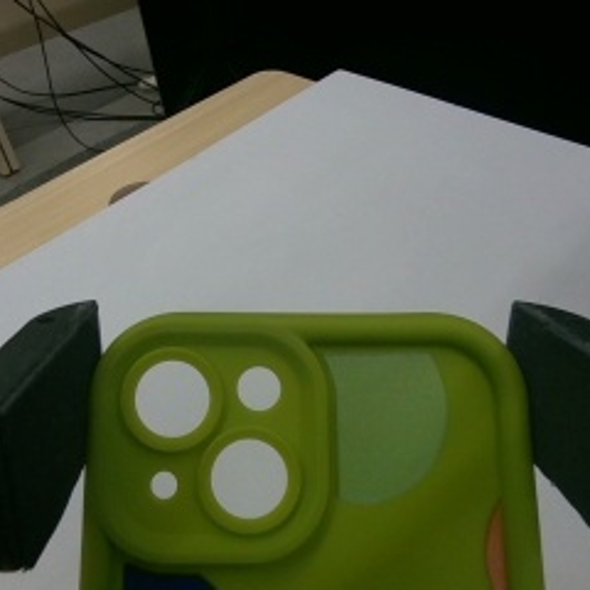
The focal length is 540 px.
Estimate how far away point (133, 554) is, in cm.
7.5
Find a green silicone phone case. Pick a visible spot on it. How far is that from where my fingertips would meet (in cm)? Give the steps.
Where the fingertips would meet: at (303, 331), depth ≈ 11.4 cm
Green silicone phone case: at (310, 460), depth ≈ 8.1 cm
Ahead = object depth - fingertip depth = 8.1 - 11.4 = -3.3 cm
Right of the fingertips ≈ -0.2 cm
Down from the fingertips ≈ 1.8 cm
Total distance = sqrt(ahead^2 + right^2 + down^2) = sqrt((-3.3)^2 + (-0.2)^2 + 1.8^2) = 3.8 cm
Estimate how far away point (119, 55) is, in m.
2.123
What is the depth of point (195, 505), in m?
0.078
